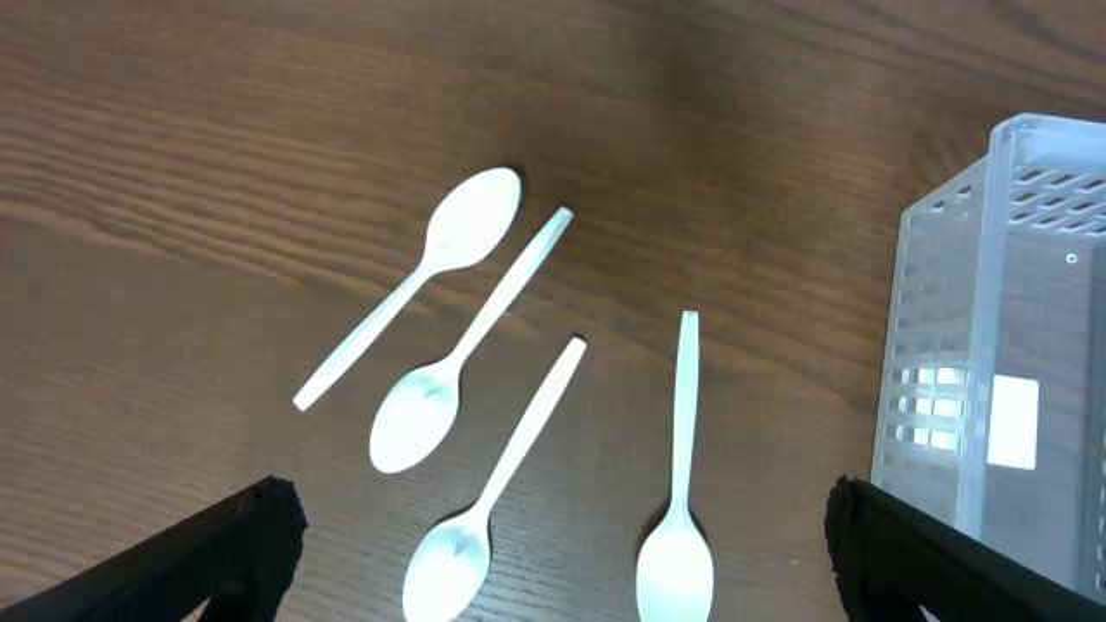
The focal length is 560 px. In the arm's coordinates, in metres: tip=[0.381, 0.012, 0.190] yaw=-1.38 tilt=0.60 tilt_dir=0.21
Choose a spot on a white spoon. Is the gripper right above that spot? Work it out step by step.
White spoon: pixel (674, 560)
Where the gripper would land: (559, 431)
Gap right in the picture ~ 0.059 m
Gap up in the picture ~ -0.063 m
Picture right, in the arm's axes = (cos(yaw), sin(yaw)) = (cos(-1.38), sin(-1.38)) = (0.190, -0.982)
Picture up, in the arm's axes = (-sin(yaw), cos(yaw)) = (0.982, 0.190)
Move = gap right * picture right + gap up * picture up = 0.059 * (0.190, -0.982) + (-0.063) * (0.982, 0.190) = (-0.051, -0.070) m
Goal = tip + move = (0.381, 0.012) + (-0.051, -0.070) = (0.330, -0.058) m
Length of the move = sqrt((-0.051)**2 + (-0.070)**2) = 0.087 m
Lined up (within 0.02 m)? 0.087 >= 0.02, so no
